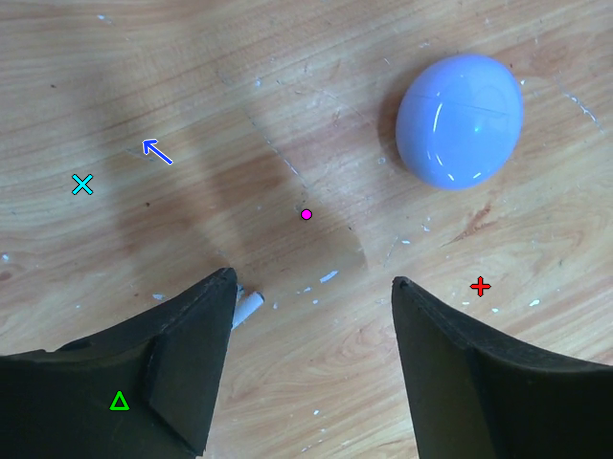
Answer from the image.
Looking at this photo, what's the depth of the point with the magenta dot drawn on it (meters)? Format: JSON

{"value_m": 0.151}

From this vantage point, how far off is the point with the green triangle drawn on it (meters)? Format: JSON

{"value_m": 0.063}

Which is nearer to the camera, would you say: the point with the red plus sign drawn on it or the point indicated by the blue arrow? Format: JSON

{"value": "point indicated by the blue arrow"}

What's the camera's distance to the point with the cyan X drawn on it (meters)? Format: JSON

{"value_m": 0.125}

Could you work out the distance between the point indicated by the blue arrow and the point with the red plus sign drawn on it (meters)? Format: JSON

{"value_m": 0.167}

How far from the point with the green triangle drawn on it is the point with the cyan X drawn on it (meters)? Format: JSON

{"value_m": 0.088}

